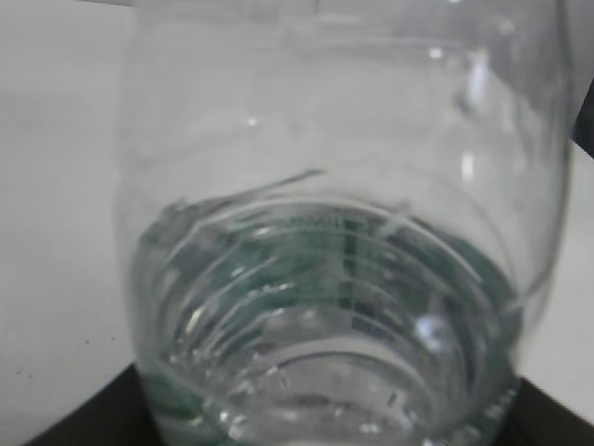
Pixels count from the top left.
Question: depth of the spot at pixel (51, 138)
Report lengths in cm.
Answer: 30.3 cm

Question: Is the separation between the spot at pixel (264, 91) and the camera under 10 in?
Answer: no

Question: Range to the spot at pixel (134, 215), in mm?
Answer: 245 mm

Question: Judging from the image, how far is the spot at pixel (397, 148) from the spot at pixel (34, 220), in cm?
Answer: 22.4 cm

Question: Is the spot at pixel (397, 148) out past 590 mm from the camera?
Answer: no

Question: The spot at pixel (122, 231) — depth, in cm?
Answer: 23.5 cm

